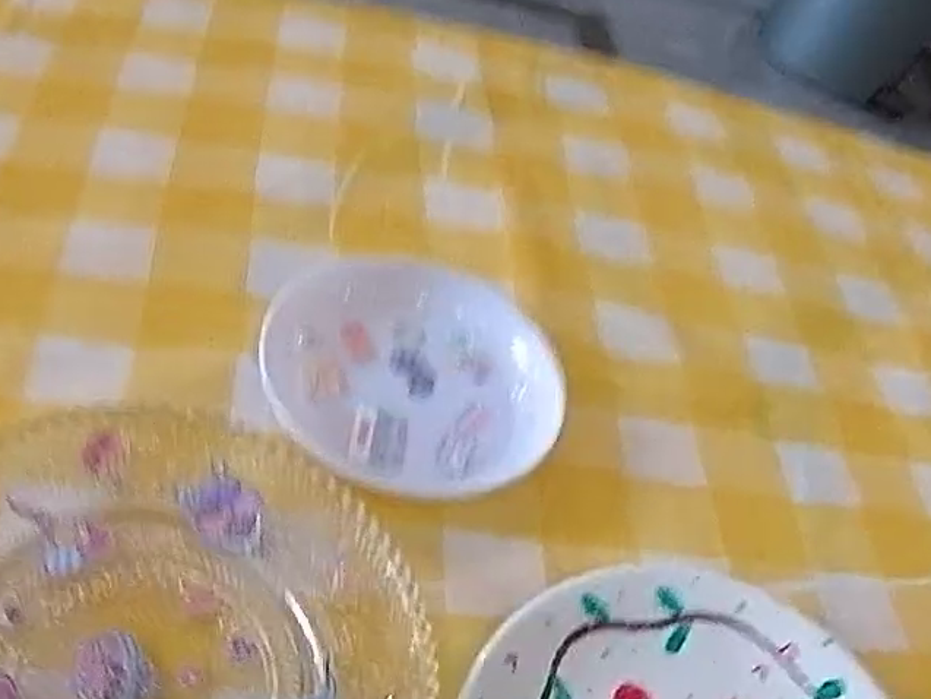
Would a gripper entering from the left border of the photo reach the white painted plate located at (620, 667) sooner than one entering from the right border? no
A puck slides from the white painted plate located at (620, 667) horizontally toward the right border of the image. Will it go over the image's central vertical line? no
